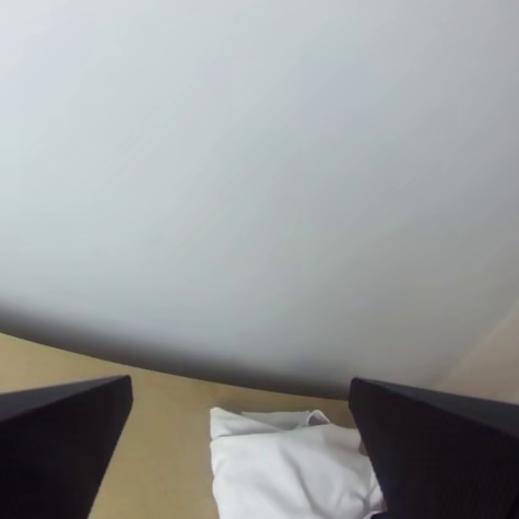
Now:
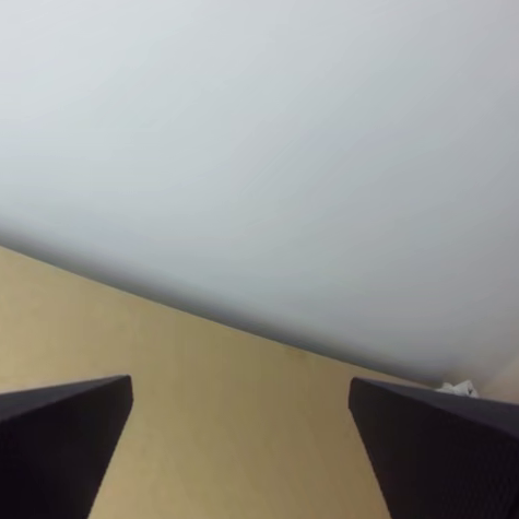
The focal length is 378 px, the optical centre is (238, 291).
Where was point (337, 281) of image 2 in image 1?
[249, 301]
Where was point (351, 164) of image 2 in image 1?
[250, 172]
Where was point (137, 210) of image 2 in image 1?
[19, 242]
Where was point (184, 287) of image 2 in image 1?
[81, 319]
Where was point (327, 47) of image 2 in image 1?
[212, 39]
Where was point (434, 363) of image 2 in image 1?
[372, 373]
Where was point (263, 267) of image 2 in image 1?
[163, 292]
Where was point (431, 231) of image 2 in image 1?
[353, 239]
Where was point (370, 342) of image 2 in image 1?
[297, 360]
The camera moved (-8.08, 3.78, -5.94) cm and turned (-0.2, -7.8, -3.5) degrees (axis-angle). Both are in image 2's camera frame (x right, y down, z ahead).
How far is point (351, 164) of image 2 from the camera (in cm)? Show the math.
Match in image 1: (250, 172)
Lens distortion: too large to triangulate
Estimated depth ≈ 54.0 cm
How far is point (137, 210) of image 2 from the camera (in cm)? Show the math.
Match in image 1: (19, 242)
Lens distortion: too large to triangulate
Estimated depth ≈ 56.3 cm
